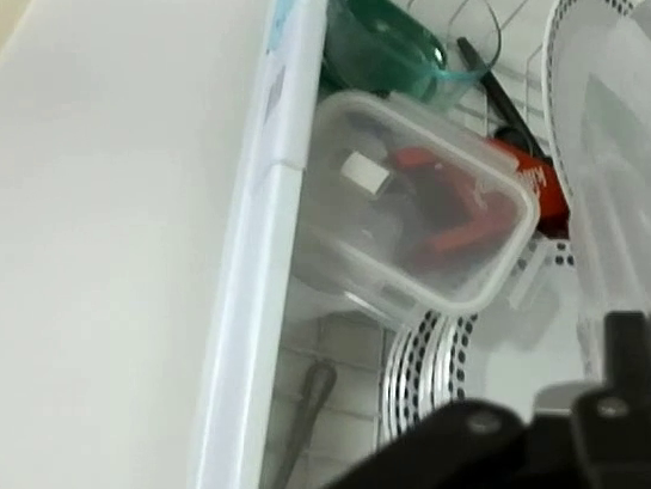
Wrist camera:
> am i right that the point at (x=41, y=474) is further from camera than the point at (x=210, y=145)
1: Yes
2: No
2
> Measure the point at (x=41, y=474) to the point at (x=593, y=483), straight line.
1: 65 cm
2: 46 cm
2
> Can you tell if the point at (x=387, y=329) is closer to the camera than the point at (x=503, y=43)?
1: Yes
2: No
1
